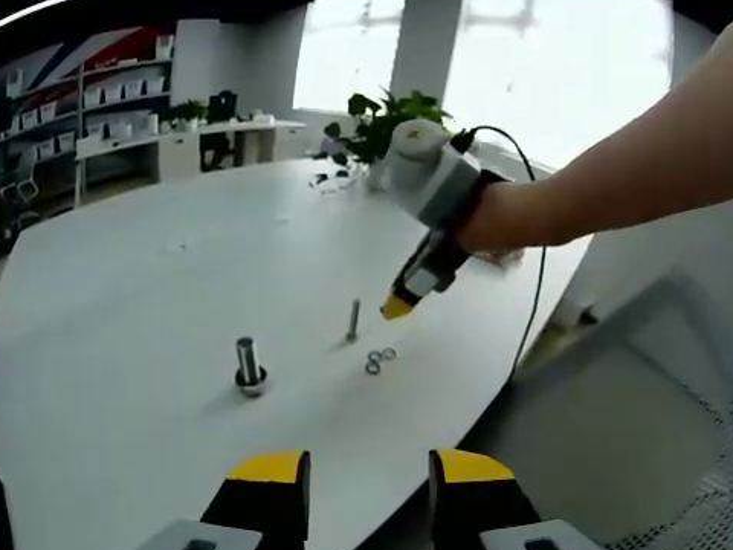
* **sensor-to-spot at pixel (281, 127) distance:** 3.2 m
* **sensor-to-spot at pixel (177, 87) distance:** 3.9 m
* **sensor-to-spot at pixel (581, 228) distance:** 0.2 m
* **sensor-to-spot at pixel (573, 90) distance:** 1.8 m
* **sensor-to-spot at pixel (600, 129) distance:** 1.8 m
* **sensor-to-spot at pixel (367, 187) distance:** 1.1 m
* **Euclidean distance the spot at pixel (581, 228) to the spot at pixel (344, 483):** 0.3 m
